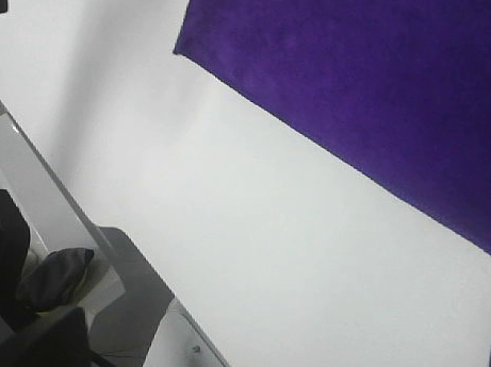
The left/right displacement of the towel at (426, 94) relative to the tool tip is 2.9 inches right.
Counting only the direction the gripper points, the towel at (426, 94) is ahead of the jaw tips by 6.7 inches.
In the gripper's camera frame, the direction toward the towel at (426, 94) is up.
